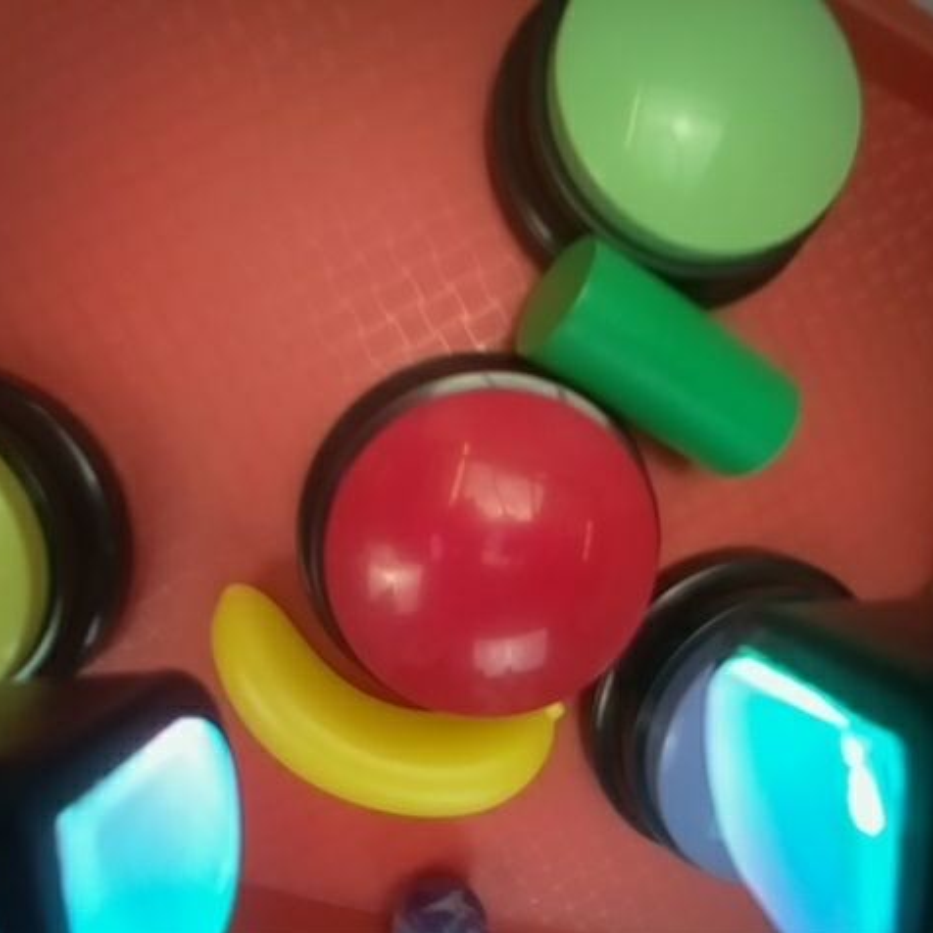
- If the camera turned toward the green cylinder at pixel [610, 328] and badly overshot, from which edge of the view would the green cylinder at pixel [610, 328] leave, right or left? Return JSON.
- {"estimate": "left"}
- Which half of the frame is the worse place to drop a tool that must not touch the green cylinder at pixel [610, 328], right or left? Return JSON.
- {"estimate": "right"}
